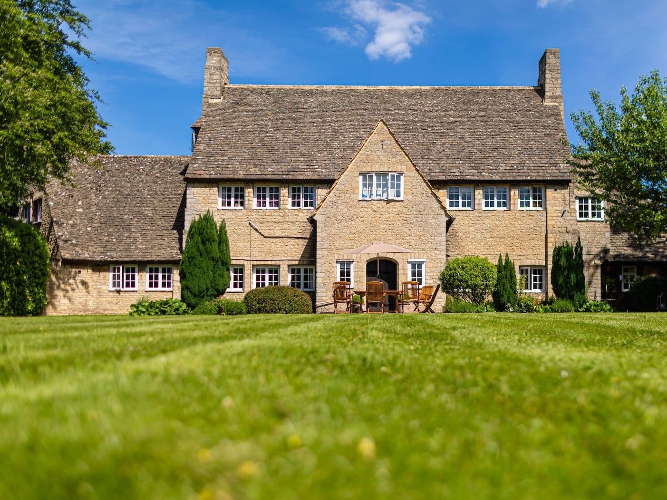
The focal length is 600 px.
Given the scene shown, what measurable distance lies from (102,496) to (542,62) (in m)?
34.4

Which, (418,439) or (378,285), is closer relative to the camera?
(418,439)

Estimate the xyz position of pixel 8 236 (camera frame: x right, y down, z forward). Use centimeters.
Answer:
(-1236, -52, 2377)

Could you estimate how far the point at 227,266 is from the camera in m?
27.7

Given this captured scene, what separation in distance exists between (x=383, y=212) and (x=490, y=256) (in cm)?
566

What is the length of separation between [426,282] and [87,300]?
15.9m

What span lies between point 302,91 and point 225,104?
4371 millimetres

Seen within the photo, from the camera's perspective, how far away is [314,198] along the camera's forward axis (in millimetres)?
28857

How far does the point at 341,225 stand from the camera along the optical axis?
26550 mm

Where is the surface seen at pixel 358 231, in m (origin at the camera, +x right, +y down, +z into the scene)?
(1.11, -0.84, 26.53)

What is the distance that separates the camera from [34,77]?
69.8 feet

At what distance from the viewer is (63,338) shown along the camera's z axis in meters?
6.81

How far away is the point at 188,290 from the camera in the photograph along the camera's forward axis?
2650cm

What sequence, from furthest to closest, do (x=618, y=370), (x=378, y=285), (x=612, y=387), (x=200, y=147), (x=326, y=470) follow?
1. (x=200, y=147)
2. (x=378, y=285)
3. (x=618, y=370)
4. (x=612, y=387)
5. (x=326, y=470)

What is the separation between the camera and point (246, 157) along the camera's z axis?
29157 millimetres

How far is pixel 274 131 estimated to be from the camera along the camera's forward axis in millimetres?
30658

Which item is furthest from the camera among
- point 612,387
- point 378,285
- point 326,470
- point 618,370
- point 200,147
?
point 200,147

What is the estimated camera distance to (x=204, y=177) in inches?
1112

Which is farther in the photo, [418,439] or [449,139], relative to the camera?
[449,139]

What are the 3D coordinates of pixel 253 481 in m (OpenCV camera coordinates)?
(-0.27, 0.77, 2.03)

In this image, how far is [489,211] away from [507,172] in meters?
2.05

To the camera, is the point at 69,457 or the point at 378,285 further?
the point at 378,285

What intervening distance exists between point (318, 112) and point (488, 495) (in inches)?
1234
